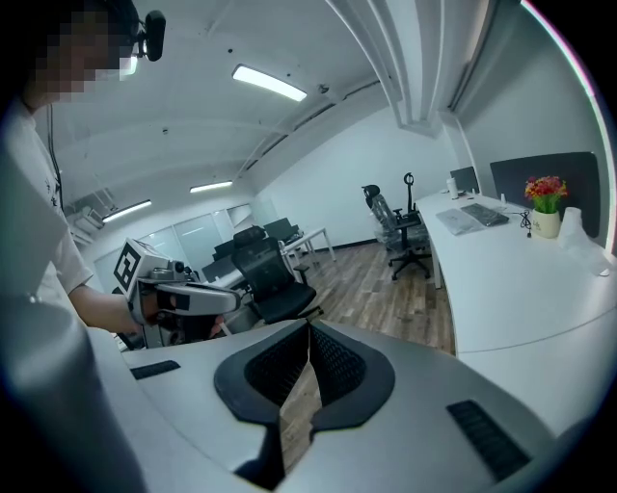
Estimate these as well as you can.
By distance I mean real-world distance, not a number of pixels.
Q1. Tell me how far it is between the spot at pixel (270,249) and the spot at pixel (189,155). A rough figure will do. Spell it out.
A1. Three hundred forty-three centimetres.

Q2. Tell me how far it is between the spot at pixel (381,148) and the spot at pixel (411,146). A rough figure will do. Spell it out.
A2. Fifty-five centimetres.

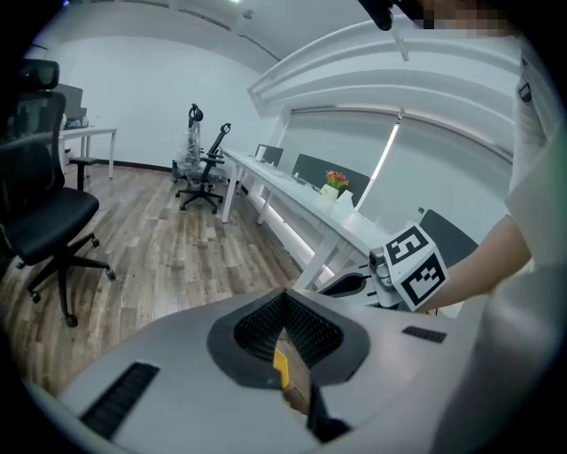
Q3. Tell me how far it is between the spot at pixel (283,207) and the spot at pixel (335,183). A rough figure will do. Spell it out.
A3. One hundred twenty centimetres.

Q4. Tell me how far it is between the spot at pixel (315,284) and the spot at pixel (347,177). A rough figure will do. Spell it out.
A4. Ninety-six centimetres.

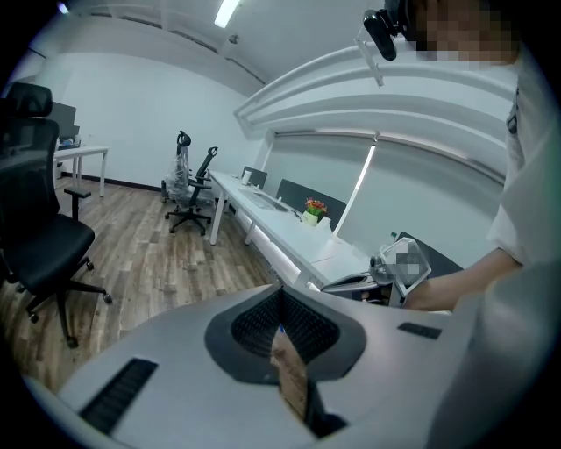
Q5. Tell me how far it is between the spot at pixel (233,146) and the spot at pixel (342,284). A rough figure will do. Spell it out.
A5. Three hundred sixteen centimetres.

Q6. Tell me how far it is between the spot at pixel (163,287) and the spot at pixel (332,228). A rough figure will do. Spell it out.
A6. One hundred thirty-six centimetres.

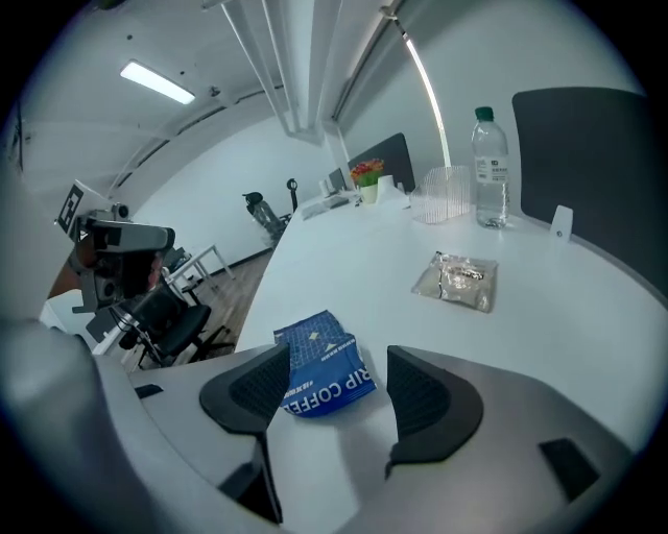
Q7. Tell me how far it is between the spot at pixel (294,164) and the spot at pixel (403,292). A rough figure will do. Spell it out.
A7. Three hundred twenty-four centimetres.

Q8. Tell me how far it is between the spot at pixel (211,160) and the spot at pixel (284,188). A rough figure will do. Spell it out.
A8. One hundred sixty-three centimetres.

